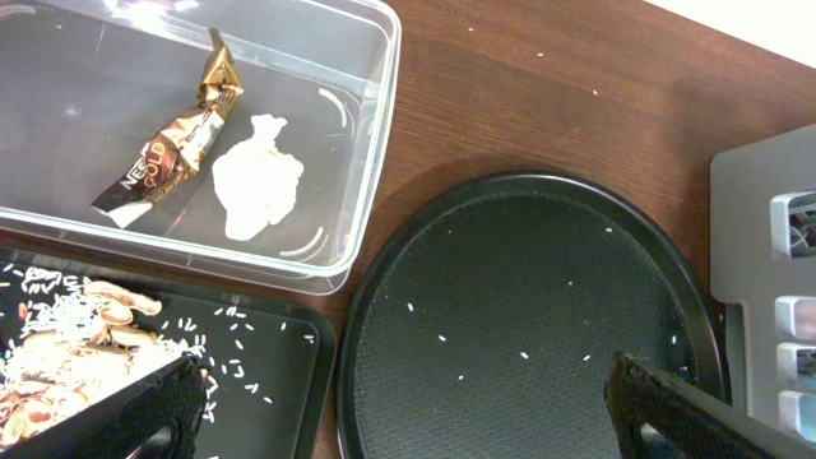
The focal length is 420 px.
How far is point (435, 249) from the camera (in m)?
0.358
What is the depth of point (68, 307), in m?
0.283
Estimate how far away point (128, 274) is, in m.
0.297
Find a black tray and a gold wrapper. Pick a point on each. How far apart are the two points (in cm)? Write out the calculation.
Black tray: at (542, 278), depth ≈ 37.8 cm
Gold wrapper: at (176, 147), depth ≈ 29.4 cm
Offset in the image plane ≈ 30.7 cm
Depth offset = 37.8 - 29.4 = 8.4 cm
Straight-line distance = √(offset in the image plane² + depth offset²) = √(30.7² + 8.4²) = 31.8 cm
